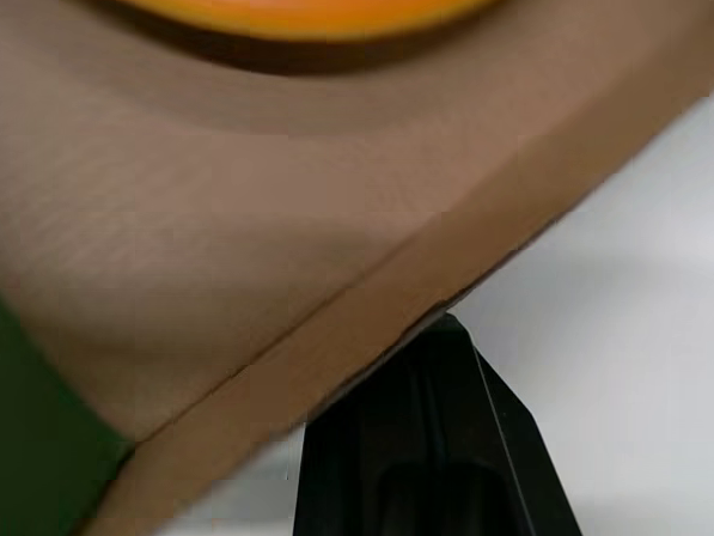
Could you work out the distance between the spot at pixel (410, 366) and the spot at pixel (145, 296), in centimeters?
4.9 cm
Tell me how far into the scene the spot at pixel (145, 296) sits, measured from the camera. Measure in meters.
0.084 m
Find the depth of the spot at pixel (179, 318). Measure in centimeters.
8.5 cm
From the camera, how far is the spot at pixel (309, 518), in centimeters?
5.6 cm
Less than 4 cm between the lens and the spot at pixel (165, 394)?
no
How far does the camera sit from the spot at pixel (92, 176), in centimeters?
8.3 cm
